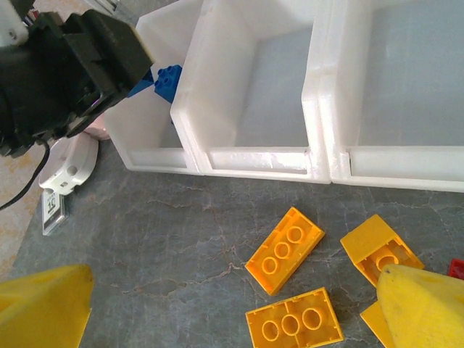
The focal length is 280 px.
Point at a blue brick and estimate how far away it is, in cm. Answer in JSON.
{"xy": [167, 83], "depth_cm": 32.7}
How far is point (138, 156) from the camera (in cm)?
31.5
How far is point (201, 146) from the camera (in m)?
0.253
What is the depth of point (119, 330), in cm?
30.6
